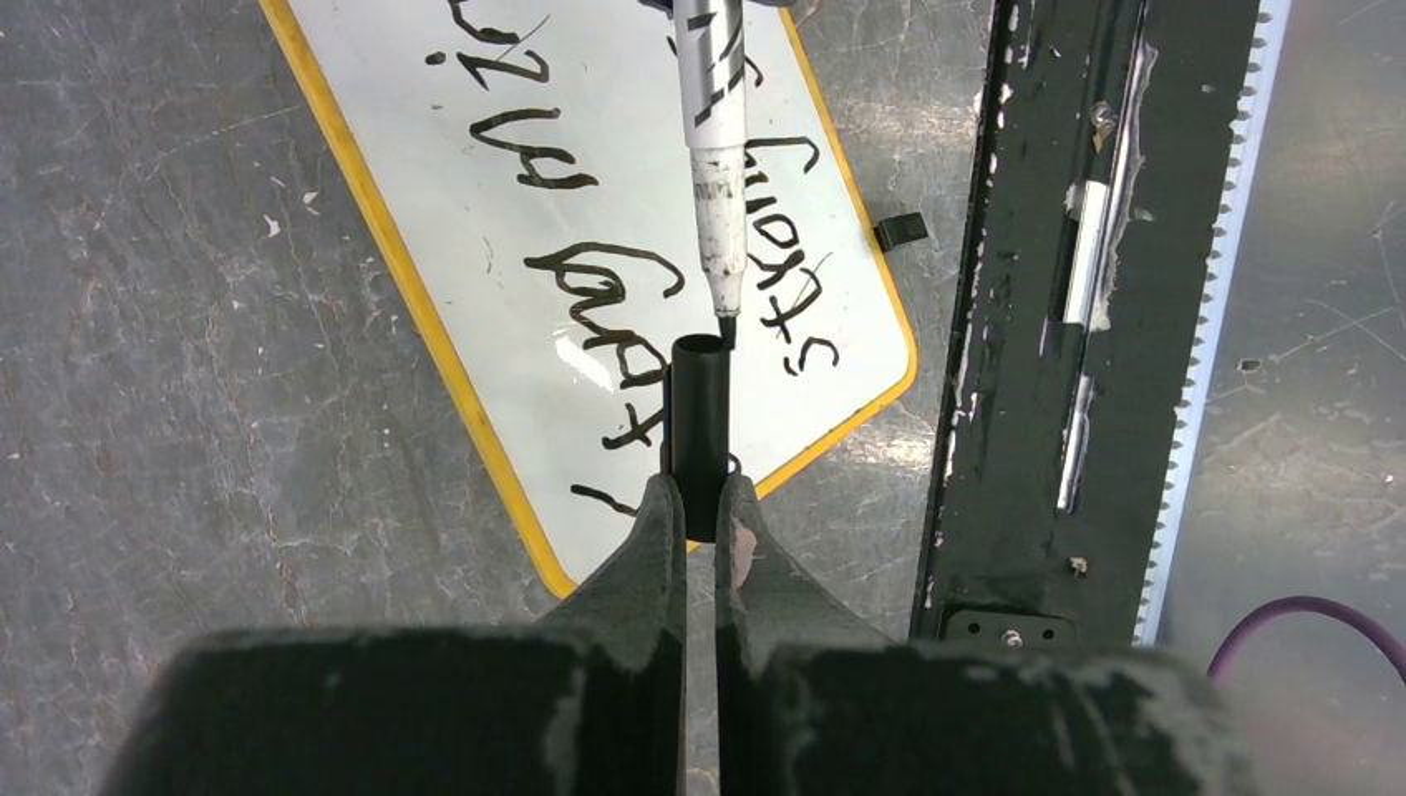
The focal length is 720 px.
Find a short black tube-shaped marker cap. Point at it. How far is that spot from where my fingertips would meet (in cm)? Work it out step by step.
Where the fingertips would meet: pixel (703, 489), depth ~ 14.9 cm
Short black tube-shaped marker cap: pixel (700, 423), depth ~ 13.1 cm
Forward = object depth - fingertip depth = 13.1 - 14.9 = -1.8 cm
Right of the fingertips ~ 0.0 cm
Down from the fingertips ~ -1.4 cm
Total distance = sqrt(forward**2 + right**2 + down**2) = sqrt((-1.8)**2 + 0.0**2 + (-1.4)**2) = 2.3 cm
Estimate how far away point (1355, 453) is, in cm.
36.8
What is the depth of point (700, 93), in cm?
10.6
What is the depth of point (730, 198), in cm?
11.4
